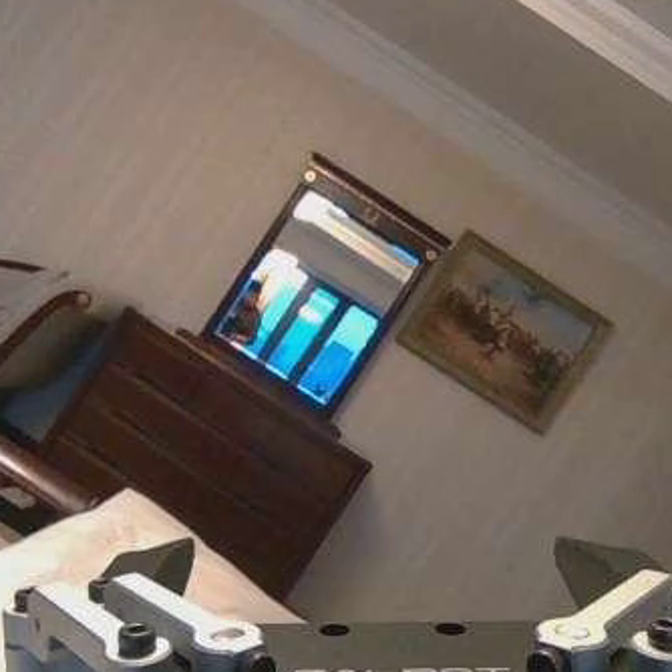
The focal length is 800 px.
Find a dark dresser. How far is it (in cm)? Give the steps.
Location: (165, 421)
Endpoints: (87, 380), (331, 526)
Size in the image = sqrt((331 - 87)^2 + (526 - 380)^2) = 284 px
True size ≈ 110.3 cm
Distance from the camera = focal length * true size / size in the image = 800 * 110.3 / 284 = 310.7 cm
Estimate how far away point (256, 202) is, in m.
3.590
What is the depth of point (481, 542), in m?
3.596
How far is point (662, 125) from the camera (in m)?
2.837
